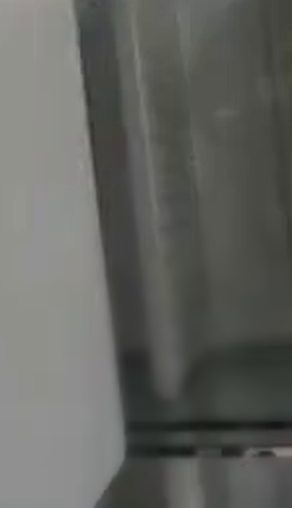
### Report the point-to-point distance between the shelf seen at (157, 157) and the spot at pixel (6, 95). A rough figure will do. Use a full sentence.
In the real scene, the shelf seen at (157, 157) and the spot at pixel (6, 95) are separated by 78 centimeters, point to point.

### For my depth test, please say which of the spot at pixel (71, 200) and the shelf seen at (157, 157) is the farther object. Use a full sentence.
Of the spot at pixel (71, 200) and the shelf seen at (157, 157), the more remote from the camera is the shelf seen at (157, 157).

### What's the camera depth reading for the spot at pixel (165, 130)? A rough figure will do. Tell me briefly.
The spot at pixel (165, 130) sits 130 centimeters from the camera.

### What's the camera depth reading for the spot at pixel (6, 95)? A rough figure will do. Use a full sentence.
The z-distance from the camera to the spot at pixel (6, 95) is 47 centimeters.

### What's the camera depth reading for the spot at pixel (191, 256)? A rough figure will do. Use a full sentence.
The z-distance from the camera to the spot at pixel (191, 256) is 141 centimeters.

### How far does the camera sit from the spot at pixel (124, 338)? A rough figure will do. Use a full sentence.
The spot at pixel (124, 338) lies at roughly 156 centimeters from the camera.

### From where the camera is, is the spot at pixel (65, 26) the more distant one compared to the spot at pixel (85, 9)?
nope

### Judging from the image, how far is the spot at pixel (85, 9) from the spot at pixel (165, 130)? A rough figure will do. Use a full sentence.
Going straight from the spot at pixel (85, 9) to the spot at pixel (165, 130) covers 45 centimeters.

